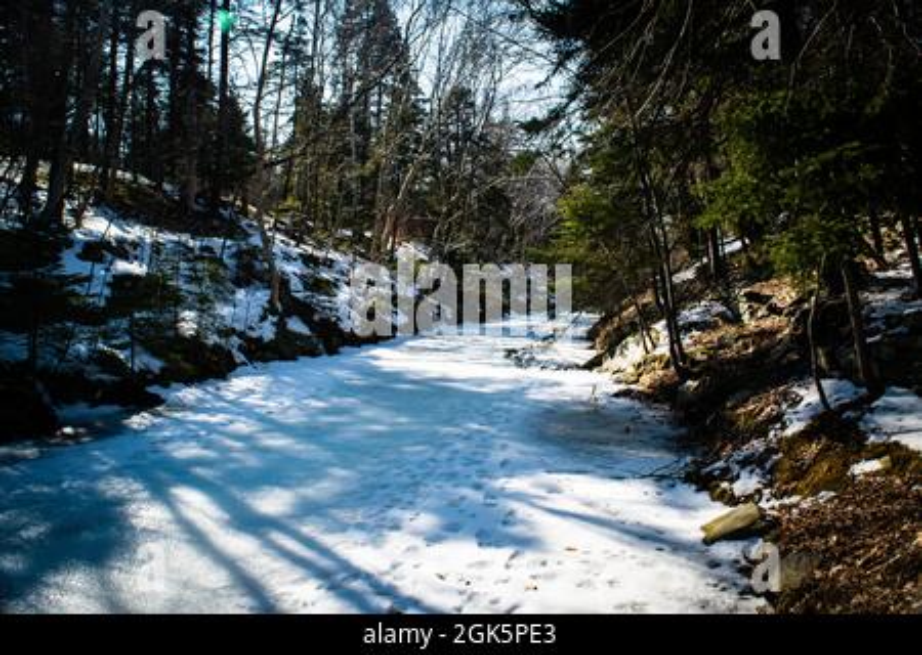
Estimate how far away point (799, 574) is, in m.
4.09
